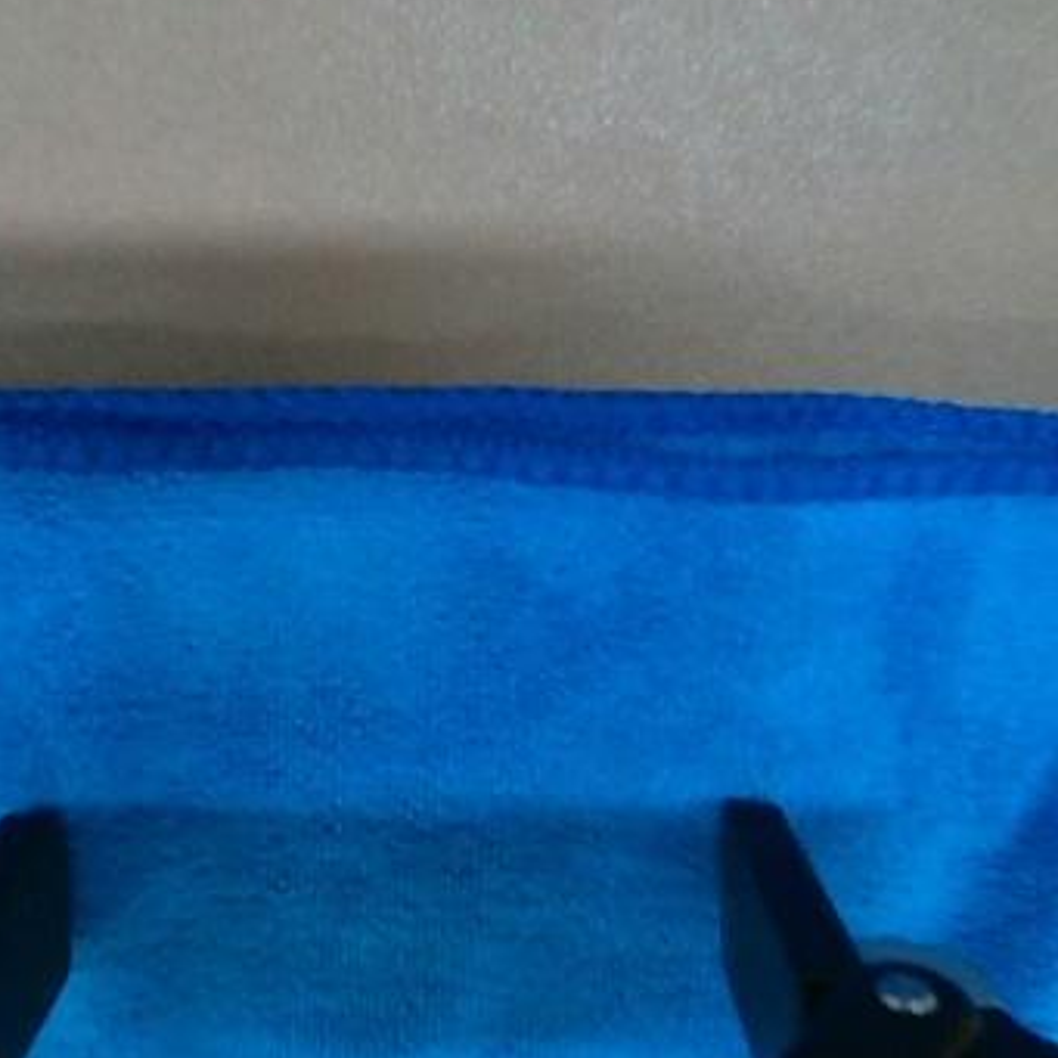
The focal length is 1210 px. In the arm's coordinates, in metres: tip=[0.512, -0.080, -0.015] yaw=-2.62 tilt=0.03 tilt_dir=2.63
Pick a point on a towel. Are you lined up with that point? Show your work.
Towel: at (401, 584)
Spot straight below the gripper: (394, 839)
Error right in the image ≈ 0.002 m
Error up in the image ≈ 0.040 m
Image right, in the arm's axes = (cos(yaw), sin(yaw)) = (cos(-2.62), sin(-2.62)) = (-0.867, -0.498)
Image up, in the arm's axes = (-sin(yaw), cos(yaw)) = (0.498, -0.867)
Move = error right × image right + error up × image up = 0.002 × (-0.867, -0.498) + 0.040 × (0.498, -0.867) = (0.018, -0.036) m
New position = tip + move = (0.512, -0.080) + (0.018, -0.036) = (0.530, -0.116) m
Distance to move = √(0.018² + (-0.036)²) = 0.040 m
Lined up (within 0.02 m)? 0.040 ≥ 0.02, so no
